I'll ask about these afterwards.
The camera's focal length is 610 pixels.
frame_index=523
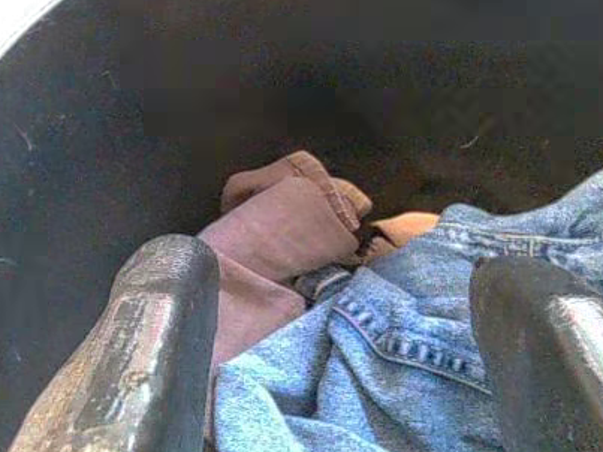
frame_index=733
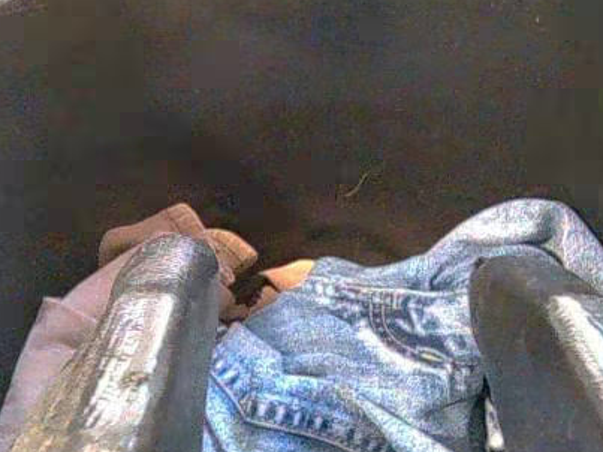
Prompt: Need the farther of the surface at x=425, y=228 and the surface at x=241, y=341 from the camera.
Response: the surface at x=425, y=228

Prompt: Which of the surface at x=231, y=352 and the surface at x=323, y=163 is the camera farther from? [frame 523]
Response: the surface at x=323, y=163

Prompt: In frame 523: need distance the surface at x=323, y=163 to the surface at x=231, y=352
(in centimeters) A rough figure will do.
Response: 12 centimetres

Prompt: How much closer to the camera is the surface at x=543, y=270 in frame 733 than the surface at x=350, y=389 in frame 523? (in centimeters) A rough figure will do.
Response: 15 centimetres

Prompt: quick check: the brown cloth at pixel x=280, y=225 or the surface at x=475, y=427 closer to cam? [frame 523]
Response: the surface at x=475, y=427

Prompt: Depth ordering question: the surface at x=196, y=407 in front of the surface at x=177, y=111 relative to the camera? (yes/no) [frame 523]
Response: yes

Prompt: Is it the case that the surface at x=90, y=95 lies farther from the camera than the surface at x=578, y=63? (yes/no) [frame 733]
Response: yes

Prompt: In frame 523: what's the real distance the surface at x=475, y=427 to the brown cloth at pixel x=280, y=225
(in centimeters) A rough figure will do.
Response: 12 centimetres

